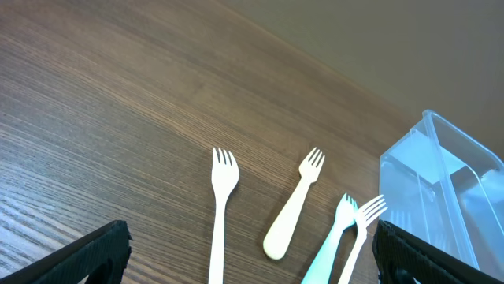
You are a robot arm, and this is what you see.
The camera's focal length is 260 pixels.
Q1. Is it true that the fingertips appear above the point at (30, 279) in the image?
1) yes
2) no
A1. 1) yes

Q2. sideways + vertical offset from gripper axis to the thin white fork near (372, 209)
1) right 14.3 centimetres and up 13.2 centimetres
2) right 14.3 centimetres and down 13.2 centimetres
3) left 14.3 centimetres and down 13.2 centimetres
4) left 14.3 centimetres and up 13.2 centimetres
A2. 2) right 14.3 centimetres and down 13.2 centimetres

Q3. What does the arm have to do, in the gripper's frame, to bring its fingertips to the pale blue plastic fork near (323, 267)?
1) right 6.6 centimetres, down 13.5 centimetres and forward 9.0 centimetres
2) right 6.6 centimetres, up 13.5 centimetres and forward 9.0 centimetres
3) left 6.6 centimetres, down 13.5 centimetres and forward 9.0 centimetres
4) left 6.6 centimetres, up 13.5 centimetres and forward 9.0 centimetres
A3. 1) right 6.6 centimetres, down 13.5 centimetres and forward 9.0 centimetres

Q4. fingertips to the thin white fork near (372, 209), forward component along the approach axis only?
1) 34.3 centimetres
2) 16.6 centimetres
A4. 2) 16.6 centimetres

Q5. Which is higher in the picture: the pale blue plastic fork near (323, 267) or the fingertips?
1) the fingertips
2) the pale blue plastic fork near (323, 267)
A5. 1) the fingertips

